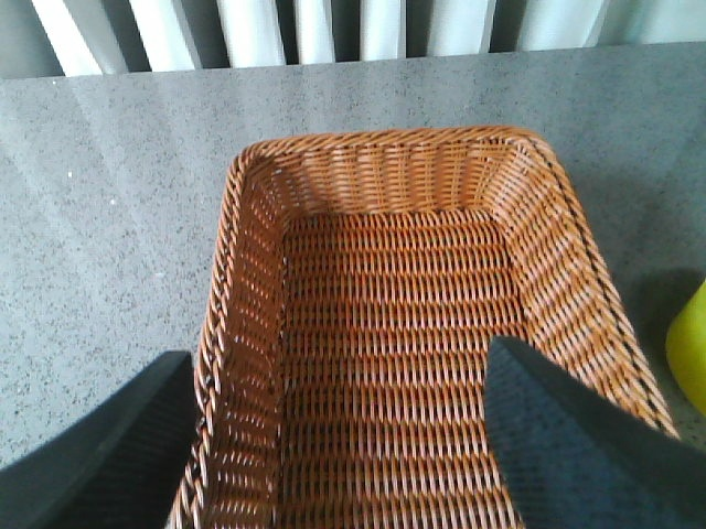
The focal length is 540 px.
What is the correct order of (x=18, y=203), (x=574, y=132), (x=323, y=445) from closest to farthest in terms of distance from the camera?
(x=323, y=445) → (x=18, y=203) → (x=574, y=132)

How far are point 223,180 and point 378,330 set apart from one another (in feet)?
0.711

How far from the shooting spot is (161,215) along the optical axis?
18.42 inches

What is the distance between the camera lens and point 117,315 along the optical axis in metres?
0.401

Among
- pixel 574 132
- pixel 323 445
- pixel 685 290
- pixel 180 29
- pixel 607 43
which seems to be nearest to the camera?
pixel 323 445

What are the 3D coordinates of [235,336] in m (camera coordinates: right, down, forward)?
(-0.070, 0.057, 0.322)

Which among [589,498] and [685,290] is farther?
[685,290]

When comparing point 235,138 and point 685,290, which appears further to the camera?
point 235,138

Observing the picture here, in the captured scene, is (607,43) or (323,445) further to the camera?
(607,43)

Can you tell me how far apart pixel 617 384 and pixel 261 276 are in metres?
0.230

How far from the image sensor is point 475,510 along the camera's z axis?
0.303 meters

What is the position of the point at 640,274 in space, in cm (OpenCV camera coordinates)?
(21.8, 2.6, 41.5)

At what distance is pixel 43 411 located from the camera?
1.167 ft

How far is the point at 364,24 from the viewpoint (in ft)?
1.955

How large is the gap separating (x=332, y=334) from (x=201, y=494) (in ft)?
0.464

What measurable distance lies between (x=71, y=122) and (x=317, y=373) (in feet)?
1.285

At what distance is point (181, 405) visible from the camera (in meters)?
0.102

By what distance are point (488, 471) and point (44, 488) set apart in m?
0.291

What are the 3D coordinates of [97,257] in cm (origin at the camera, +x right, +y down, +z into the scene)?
(-20.7, 1.4, 43.9)

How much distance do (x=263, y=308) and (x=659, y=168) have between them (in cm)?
37.8

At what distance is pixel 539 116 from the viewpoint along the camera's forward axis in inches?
21.78

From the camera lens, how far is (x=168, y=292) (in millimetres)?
414

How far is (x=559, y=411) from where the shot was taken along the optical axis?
0.084 m
